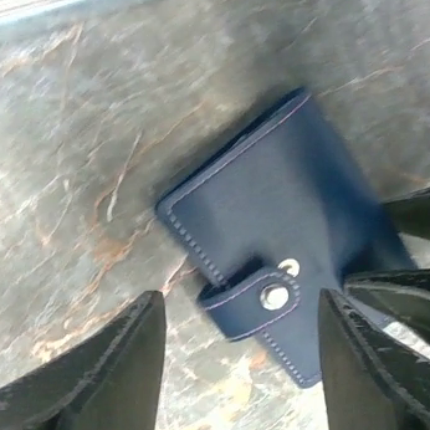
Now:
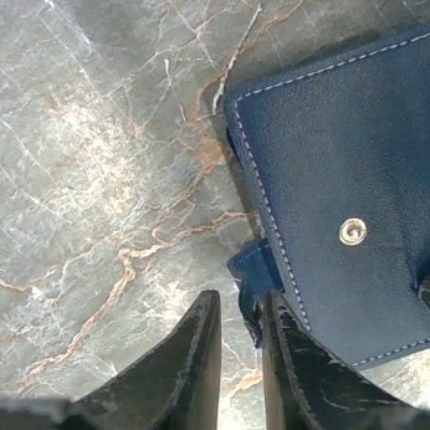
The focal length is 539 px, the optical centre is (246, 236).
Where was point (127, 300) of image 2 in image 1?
hidden
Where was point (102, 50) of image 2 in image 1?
[9, 177]
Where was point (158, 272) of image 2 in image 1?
hidden
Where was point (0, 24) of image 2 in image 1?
out of view
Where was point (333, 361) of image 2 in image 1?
on the gripper
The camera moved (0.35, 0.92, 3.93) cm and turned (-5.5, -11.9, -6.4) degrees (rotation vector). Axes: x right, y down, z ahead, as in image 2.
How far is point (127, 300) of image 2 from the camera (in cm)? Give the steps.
In image 1: hidden, so can't triangulate
Estimated depth ≈ 18.9 cm
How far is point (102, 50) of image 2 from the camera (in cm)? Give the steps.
In image 1: (9, 177)
Lens distortion: small
With the camera's turn undone = (9, 177) rotated by (5.5, 11.9, 6.4) degrees = (140, 110)
Parallax in y = 110 - 50 = 60 px
Pixels from centre = 110 - 236 = -126 px
Depth = (focal length × move down - pixels from centre × move ahead) / parallax = (539 × 0.92 - (-126) × 3.93) / 60 = (495.88 - (-495.18)) / 60 = 991.06 / 60 = 16.5 cm
